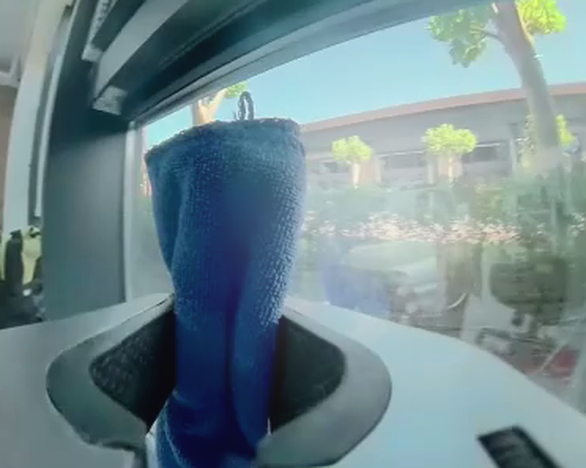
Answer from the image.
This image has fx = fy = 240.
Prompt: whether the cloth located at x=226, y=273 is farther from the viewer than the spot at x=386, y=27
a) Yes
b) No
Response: b

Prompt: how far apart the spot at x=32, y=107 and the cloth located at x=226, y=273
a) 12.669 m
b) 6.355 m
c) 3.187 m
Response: c

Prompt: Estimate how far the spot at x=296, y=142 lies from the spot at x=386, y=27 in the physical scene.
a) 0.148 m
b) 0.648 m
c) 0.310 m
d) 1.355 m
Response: a

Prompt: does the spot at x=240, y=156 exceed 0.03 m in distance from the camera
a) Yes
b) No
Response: a

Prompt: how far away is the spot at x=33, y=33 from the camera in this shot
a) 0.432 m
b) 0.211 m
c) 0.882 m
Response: c

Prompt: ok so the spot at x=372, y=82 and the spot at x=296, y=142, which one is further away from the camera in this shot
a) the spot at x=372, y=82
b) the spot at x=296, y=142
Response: a

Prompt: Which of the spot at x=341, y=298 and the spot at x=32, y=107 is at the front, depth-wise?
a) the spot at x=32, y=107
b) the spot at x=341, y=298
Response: b

